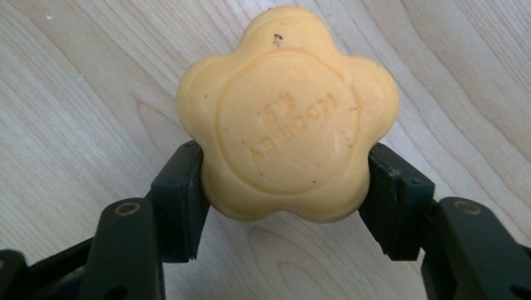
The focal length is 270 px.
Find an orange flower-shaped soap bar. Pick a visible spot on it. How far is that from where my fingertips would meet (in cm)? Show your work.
Where the fingertips would meet: at (286, 165), depth ≈ 11.2 cm
Orange flower-shaped soap bar: at (288, 104), depth ≈ 6.8 cm
Ahead = object depth - fingertip depth = 6.8 - 11.2 = -4.4 cm
Right of the fingertips ≈ -0.3 cm
Down from the fingertips ≈ -1.8 cm
Distance = √(ahead² + right² + down²) = √((-4.4)² + (-0.3)² + (-1.8)²) = 4.8 cm
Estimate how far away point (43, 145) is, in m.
0.121
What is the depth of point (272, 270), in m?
0.127
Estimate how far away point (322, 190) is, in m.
0.074
